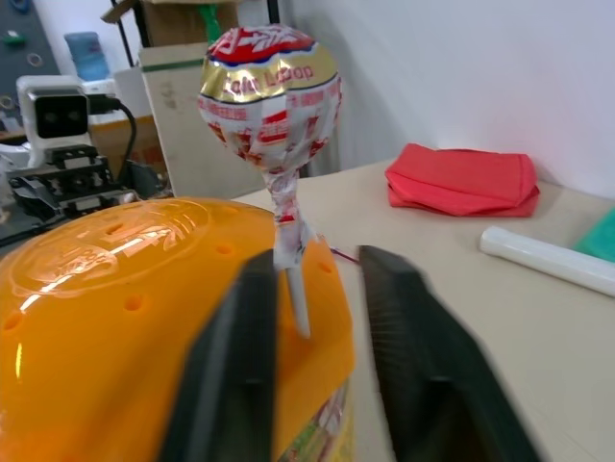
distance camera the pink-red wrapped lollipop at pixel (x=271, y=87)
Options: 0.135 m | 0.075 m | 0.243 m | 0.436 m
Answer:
0.075 m
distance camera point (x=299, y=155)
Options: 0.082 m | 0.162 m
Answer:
0.082 m
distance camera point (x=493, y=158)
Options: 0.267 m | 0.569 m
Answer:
0.569 m
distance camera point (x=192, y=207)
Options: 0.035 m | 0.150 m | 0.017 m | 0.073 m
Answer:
0.150 m
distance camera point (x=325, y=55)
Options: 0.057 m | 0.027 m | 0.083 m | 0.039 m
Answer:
0.083 m
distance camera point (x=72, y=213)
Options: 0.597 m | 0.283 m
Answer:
0.283 m
